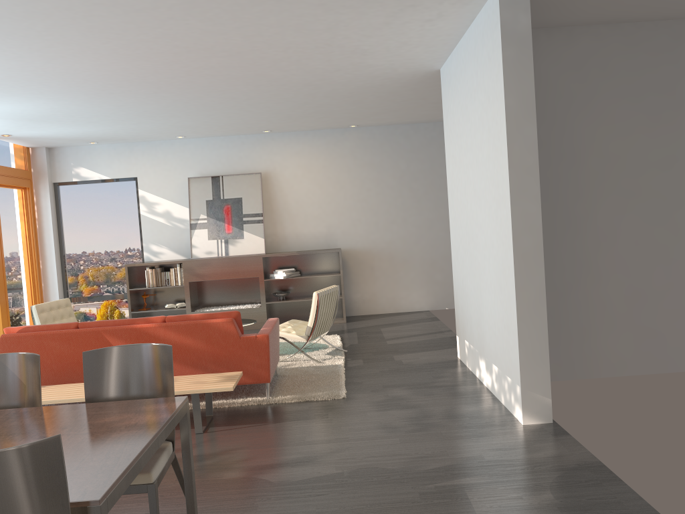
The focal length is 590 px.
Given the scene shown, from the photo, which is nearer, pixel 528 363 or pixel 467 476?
pixel 467 476

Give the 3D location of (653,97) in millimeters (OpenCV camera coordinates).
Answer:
(2765, -1371, 5267)

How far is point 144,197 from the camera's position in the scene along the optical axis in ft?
32.4

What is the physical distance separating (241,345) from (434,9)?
317 centimetres

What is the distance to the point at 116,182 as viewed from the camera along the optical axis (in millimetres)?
9944

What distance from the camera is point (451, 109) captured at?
598 centimetres

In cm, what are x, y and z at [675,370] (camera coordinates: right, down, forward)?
(302, 108, 538)

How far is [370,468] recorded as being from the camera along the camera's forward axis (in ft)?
12.2

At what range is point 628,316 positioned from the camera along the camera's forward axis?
5351 mm

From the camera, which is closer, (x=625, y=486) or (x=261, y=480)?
(x=625, y=486)

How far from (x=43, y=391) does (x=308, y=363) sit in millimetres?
2699

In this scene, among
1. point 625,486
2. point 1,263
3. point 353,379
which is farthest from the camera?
point 1,263

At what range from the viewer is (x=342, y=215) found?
995 centimetres

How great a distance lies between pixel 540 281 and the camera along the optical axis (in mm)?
4272

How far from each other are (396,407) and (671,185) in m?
3.15

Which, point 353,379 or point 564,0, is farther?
point 353,379

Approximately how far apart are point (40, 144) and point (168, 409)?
8006 millimetres

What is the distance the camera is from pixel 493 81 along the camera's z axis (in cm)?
446

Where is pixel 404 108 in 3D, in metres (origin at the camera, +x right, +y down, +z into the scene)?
(0.89, -2.06, 8.53)

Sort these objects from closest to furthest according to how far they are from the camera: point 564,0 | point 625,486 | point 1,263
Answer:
point 625,486 < point 564,0 < point 1,263

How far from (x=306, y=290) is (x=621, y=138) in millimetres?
5748

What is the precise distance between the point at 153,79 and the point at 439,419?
430 cm

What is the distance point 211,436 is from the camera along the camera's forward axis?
4.53 m
